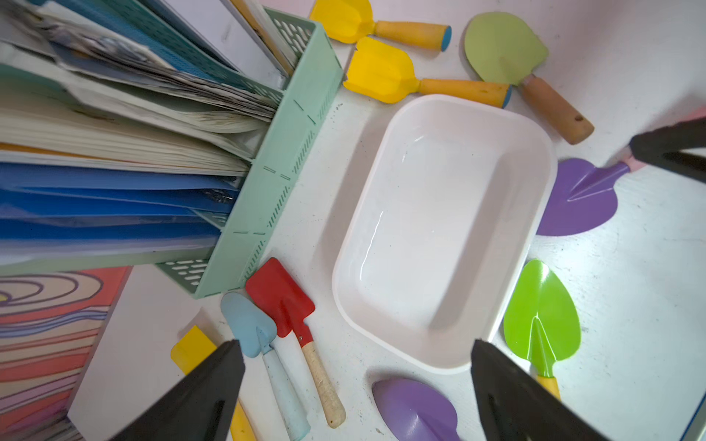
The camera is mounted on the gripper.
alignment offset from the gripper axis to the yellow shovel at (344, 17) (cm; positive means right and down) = -1.4, -16.8
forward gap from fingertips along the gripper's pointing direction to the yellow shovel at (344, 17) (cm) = 37.9
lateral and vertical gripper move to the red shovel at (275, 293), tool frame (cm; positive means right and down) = -11.0, 15.8
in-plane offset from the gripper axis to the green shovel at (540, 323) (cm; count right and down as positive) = 20.2, 13.0
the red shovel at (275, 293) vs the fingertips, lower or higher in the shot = higher
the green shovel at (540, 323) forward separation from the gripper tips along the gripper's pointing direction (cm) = 12.7
